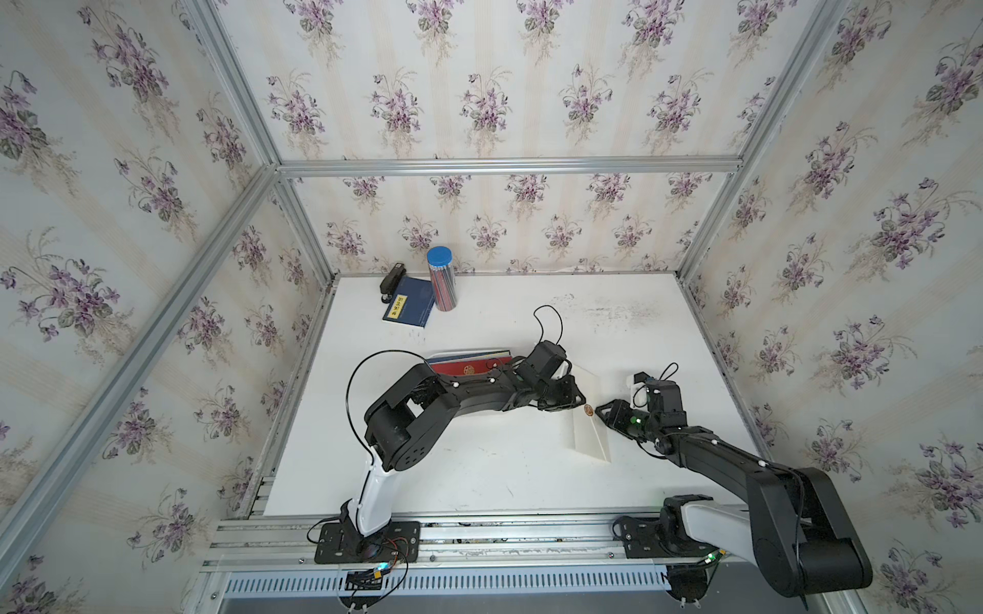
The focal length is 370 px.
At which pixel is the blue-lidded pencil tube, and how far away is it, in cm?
(440, 260), 99.7 cm
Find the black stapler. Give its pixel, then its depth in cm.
(389, 283), 114.6 cm
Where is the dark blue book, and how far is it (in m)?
(413, 299), 1.154 m
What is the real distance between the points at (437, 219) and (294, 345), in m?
0.555
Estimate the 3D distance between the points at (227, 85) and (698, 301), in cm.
137.9
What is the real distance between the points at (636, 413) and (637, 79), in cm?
74.8
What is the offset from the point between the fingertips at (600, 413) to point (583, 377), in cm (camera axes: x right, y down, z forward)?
-2.6, -7.6, 6.5
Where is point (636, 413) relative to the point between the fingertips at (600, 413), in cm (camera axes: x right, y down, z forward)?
4.5, -3.1, -11.2
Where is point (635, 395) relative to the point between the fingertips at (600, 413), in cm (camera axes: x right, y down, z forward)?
4.6, -6.6, -10.4
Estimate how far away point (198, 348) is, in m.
0.737
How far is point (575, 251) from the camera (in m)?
1.223
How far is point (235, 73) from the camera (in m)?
0.785
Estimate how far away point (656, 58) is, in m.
0.818
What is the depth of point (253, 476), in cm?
87.5
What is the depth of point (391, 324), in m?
1.110
